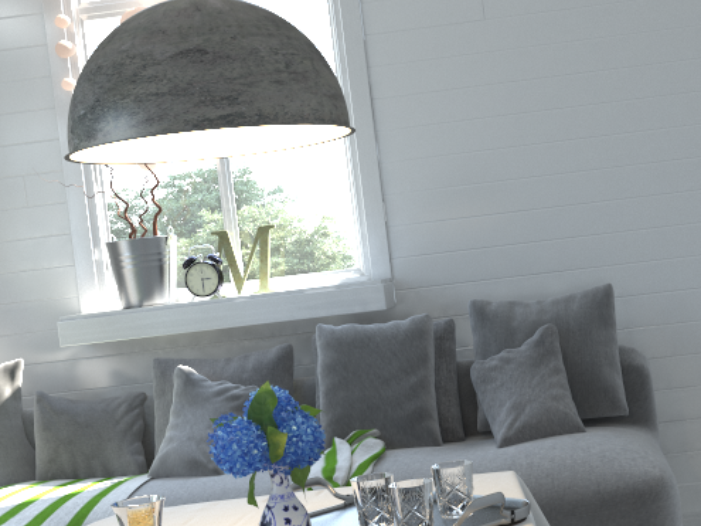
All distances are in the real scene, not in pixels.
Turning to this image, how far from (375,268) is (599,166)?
1132 mm

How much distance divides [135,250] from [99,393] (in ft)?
2.53

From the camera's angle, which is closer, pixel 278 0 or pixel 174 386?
pixel 174 386

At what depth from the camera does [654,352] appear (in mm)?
5629

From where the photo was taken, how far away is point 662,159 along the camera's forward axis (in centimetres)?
561

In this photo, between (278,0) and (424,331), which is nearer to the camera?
(424,331)

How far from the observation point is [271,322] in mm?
5635

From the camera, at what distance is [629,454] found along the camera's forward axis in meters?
4.52

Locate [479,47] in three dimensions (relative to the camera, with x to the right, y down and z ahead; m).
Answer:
(0.59, -0.99, 5.74)

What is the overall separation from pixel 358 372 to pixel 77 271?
1.61 meters

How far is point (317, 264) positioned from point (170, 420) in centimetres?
108

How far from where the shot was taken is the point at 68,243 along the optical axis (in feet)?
20.0

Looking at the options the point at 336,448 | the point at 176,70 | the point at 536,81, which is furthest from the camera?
the point at 536,81

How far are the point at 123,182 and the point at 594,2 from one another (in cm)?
236

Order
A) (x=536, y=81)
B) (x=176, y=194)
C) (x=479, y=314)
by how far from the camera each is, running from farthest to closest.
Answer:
(x=176, y=194), (x=536, y=81), (x=479, y=314)

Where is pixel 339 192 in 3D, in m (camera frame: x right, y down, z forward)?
(-0.05, -0.33, 5.94)

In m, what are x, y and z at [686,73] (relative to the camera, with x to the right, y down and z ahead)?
(1.52, -0.86, 5.58)

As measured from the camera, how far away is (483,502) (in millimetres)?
2558

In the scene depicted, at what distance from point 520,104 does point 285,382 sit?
165cm

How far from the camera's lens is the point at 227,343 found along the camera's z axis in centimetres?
597

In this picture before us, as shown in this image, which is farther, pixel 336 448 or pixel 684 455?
pixel 684 455

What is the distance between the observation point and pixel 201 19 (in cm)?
250

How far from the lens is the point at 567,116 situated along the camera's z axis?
5.68 meters
